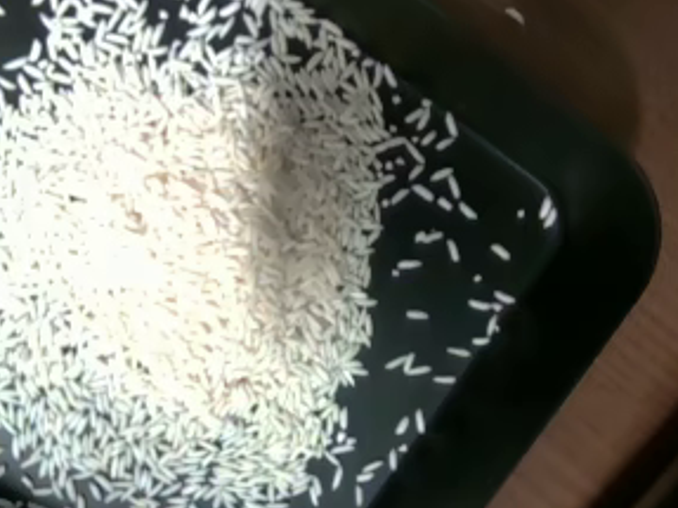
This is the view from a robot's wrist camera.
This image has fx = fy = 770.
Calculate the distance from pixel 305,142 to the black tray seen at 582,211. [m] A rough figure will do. Approximately 0.08 m
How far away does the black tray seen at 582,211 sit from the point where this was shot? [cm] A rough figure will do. Approximately 22 cm
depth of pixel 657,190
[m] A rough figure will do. Approximately 0.22 m
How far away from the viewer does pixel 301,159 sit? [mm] Approximately 211 mm
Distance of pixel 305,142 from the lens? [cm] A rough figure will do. Approximately 21 cm
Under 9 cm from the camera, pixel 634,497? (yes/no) No
